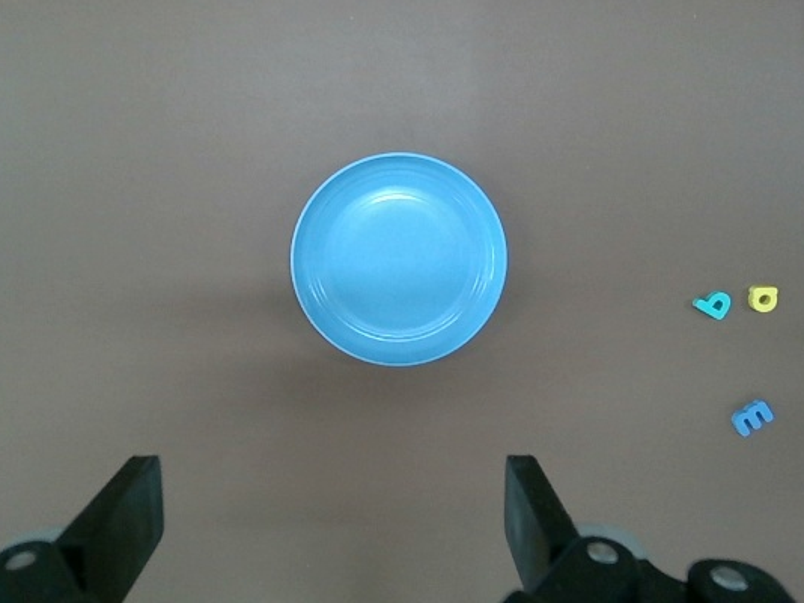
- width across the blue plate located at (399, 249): 19.6 centimetres
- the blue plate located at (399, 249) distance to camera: 55.0 centimetres
